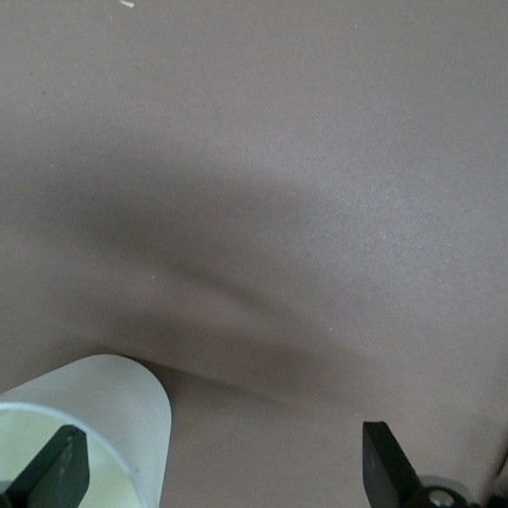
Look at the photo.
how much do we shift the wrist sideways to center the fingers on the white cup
Left by 38 mm

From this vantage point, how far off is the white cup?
156 mm

